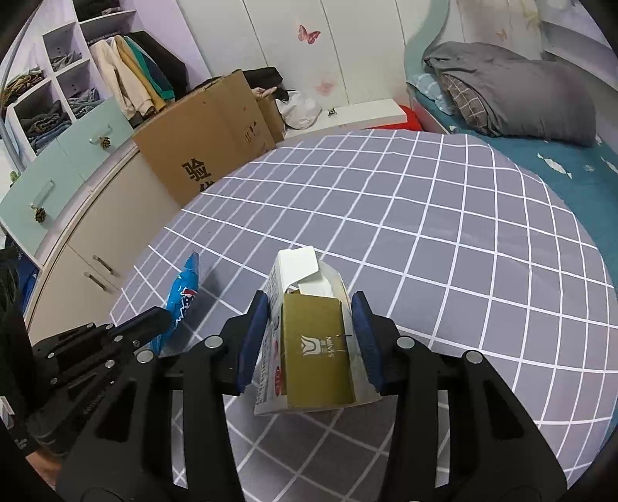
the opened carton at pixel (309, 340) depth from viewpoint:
87 mm.
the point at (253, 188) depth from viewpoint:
294 mm.
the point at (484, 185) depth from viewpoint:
184 mm.
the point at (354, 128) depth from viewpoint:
1088 mm.
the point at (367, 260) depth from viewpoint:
177 mm.
